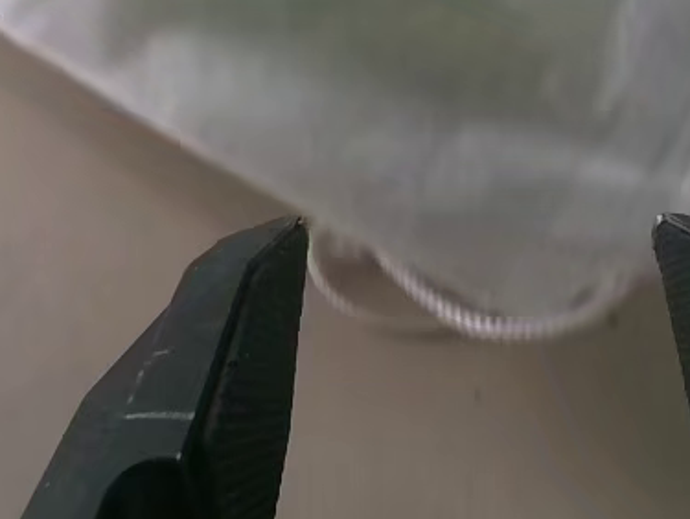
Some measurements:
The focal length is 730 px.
What is the distance between the camera and pixel (262, 459)?
0.077 metres.
What is the direct line distance between pixel (80, 449) and pixel (275, 369)?
0.023 metres.
dist pixel (173, 411) to pixel (262, 459)?
0.016 metres.
